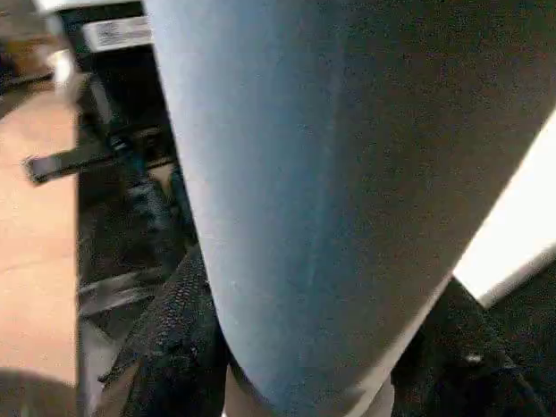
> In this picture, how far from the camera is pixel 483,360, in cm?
It's about 6.6cm away.
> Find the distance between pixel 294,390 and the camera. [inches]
3.1in from the camera.
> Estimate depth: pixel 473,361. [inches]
About 2.6in.
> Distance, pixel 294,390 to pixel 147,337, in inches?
1.4in or so.
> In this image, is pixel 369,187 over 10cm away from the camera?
No.
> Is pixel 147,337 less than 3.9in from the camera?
Yes.
